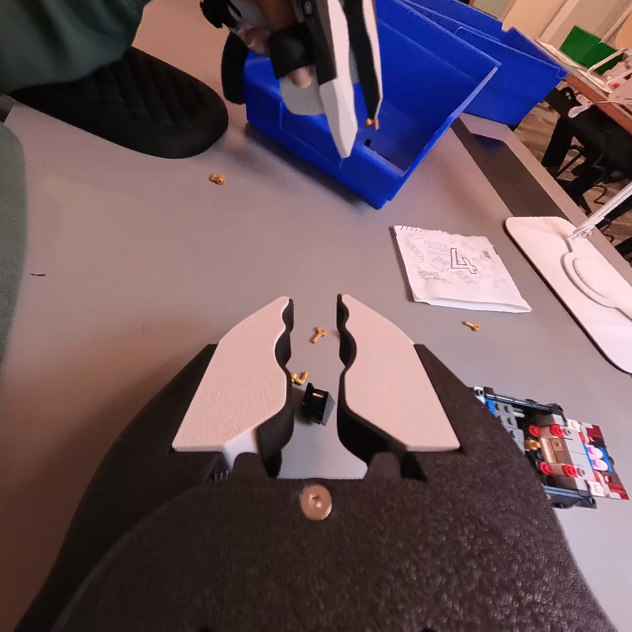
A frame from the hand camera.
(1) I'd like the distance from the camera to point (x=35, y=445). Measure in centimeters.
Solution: 12.6 cm.
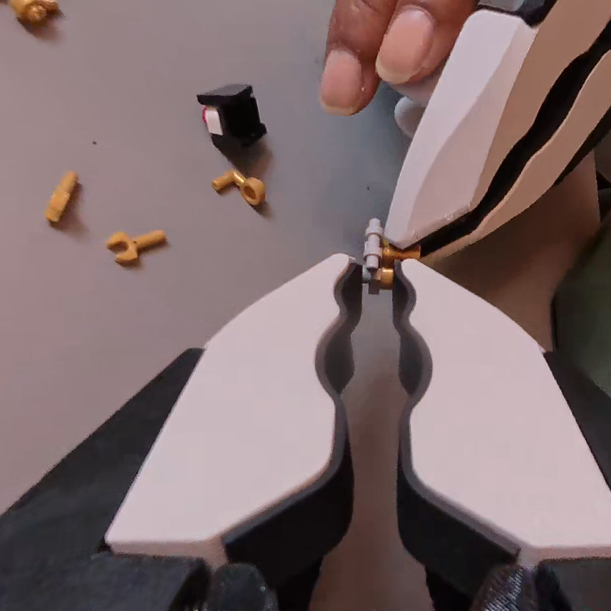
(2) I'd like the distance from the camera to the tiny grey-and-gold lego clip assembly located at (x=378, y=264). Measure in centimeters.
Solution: 13.3 cm.
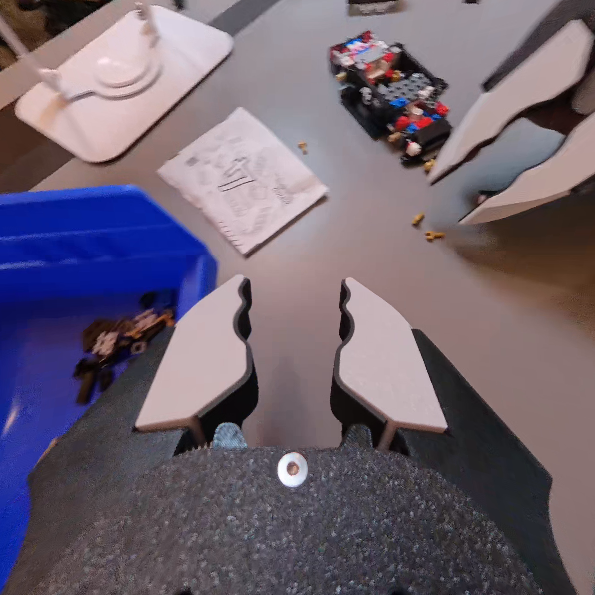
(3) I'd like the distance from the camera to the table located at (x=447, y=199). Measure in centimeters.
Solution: 22.3 cm.
